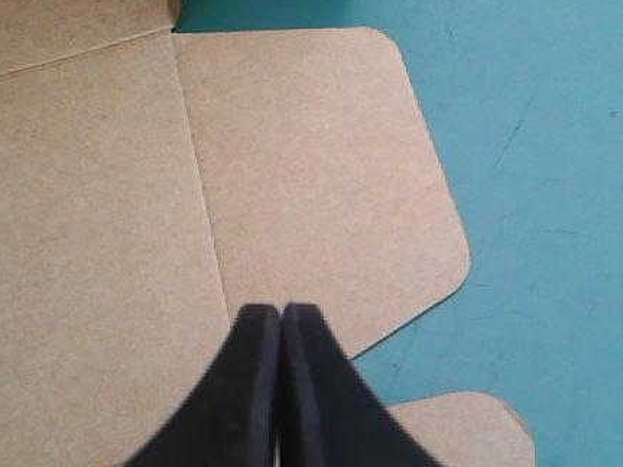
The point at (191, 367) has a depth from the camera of 280 millimetres.
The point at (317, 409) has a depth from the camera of 88 millimetres.
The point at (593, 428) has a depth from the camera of 262 millimetres.
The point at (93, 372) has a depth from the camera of 283 millimetres.
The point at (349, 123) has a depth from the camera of 299 millimetres.
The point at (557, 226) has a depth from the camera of 282 millimetres.
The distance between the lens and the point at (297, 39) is 316 millimetres.
